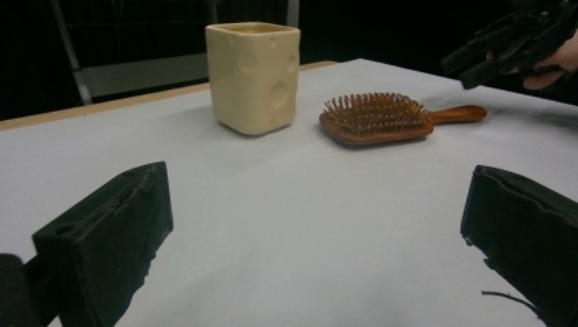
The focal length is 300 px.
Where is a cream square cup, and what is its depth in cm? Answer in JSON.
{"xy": [251, 47], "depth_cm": 28.3}
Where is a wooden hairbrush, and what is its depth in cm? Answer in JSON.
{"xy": [368, 119], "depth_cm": 33.3}
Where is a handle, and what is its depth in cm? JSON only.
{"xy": [464, 113], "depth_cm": 39.0}
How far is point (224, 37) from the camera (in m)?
0.293
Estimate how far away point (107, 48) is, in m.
1.497
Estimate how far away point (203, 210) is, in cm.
23.0
